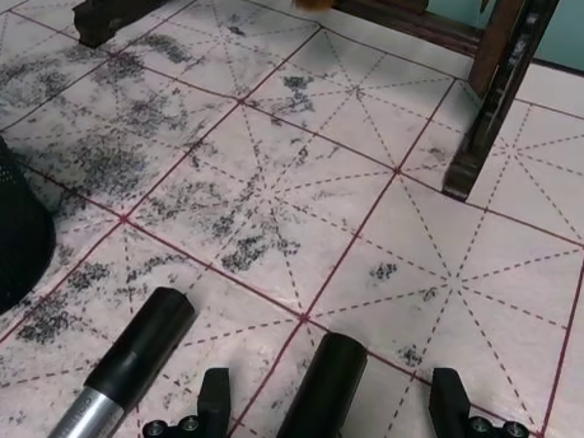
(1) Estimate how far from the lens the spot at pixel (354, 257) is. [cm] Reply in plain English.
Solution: Around 23.2 cm.
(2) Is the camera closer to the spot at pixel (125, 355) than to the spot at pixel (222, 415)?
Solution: nope
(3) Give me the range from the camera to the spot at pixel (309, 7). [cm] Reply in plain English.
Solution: It's roughly 25.7 cm from the lens.
